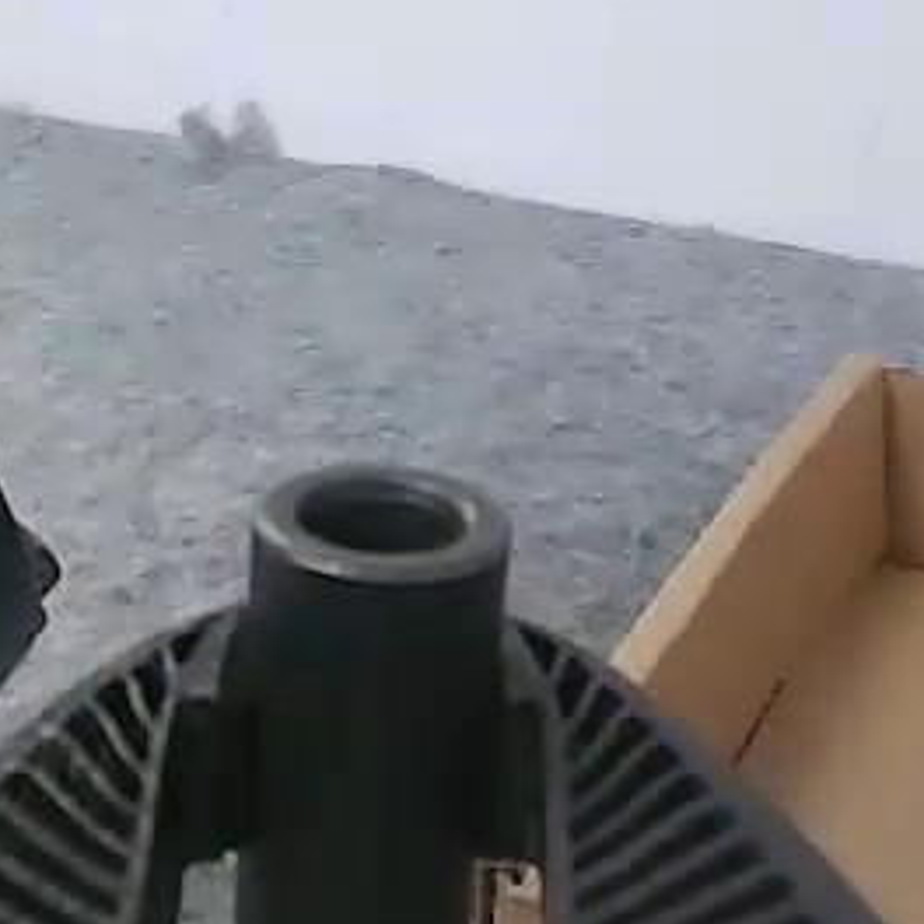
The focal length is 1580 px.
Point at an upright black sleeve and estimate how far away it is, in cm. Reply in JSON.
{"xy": [365, 768], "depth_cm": 10.8}
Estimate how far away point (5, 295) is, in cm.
41.4
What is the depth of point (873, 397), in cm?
27.3
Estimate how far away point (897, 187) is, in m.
0.427
